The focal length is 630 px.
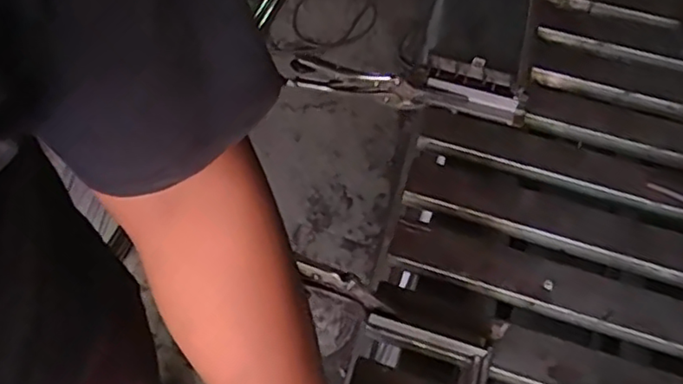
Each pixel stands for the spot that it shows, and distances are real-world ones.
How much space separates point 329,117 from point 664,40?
1.081 metres

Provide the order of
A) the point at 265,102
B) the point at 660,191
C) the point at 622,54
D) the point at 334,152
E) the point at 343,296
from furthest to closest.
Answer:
the point at 334,152, the point at 622,54, the point at 660,191, the point at 343,296, the point at 265,102

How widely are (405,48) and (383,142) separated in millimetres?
321

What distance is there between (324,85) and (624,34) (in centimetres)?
37.6

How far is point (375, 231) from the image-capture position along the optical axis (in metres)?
1.615

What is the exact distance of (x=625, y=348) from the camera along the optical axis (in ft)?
2.030

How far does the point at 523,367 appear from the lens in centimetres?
57.7

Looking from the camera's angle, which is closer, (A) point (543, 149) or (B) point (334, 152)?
(A) point (543, 149)

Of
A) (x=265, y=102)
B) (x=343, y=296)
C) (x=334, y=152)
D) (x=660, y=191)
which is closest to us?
(x=265, y=102)

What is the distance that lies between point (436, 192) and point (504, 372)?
0.601 feet

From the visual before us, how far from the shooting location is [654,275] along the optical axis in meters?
0.637

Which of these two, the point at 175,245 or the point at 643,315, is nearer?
the point at 175,245

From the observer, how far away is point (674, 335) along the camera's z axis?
0.599 metres

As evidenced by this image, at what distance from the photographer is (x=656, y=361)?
60.7 cm

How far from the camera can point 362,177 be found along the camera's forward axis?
5.543ft

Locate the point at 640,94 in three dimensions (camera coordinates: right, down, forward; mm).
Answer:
(342, -114, 738)

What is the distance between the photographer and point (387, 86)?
2.303 feet

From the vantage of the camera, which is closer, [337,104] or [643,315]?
[643,315]

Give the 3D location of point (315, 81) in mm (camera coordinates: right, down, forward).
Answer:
(-31, -126, 710)

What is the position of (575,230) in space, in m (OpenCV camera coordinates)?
(0.234, 0.037, 0.651)

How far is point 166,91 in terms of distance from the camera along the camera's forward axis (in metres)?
0.304

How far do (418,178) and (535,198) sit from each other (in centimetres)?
12.6

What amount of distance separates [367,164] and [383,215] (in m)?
0.142
